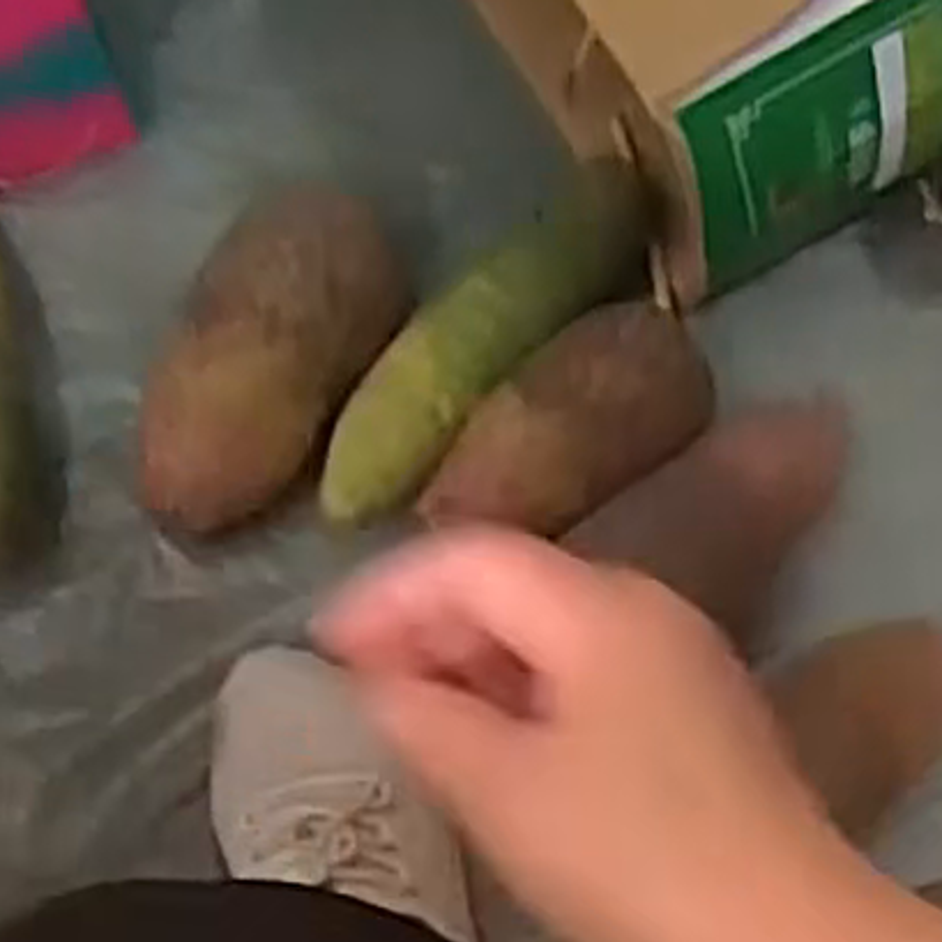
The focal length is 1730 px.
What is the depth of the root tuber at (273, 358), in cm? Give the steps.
Endpoints: (368, 199), (159, 523)
Actual size ≈ 17.1 cm
Size in the image = √((368 − 159)² + (523 − 199)²) = 386 px
Distance = focal length × actual size / size in the image = 1730 × 17.1 / 386 = 76.6 cm
